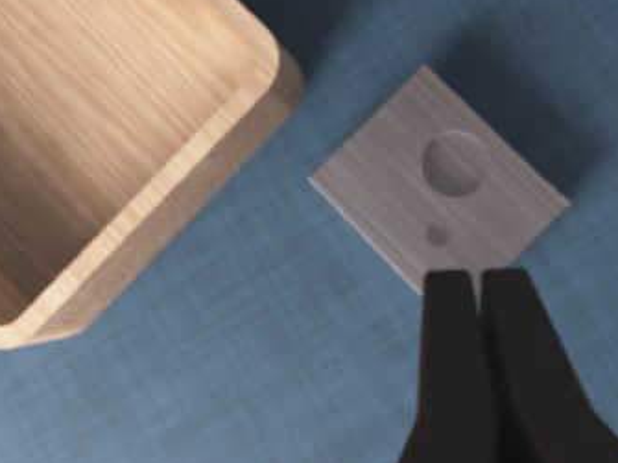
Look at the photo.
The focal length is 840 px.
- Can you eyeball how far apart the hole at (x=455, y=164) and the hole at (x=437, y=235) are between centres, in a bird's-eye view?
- 2.5 centimeters
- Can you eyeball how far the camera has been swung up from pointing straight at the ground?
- 11°
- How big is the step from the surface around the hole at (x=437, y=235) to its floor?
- 0.3 centimeters
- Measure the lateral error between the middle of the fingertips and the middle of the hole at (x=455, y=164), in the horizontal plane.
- 4.1 centimeters
